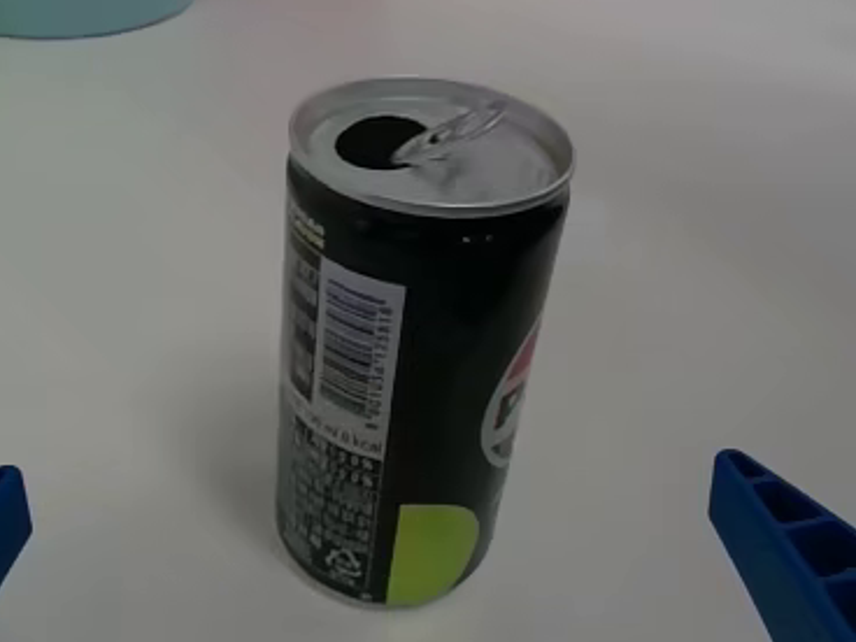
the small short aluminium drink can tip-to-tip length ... 0.11 meters.
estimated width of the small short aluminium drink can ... 0.05 meters.
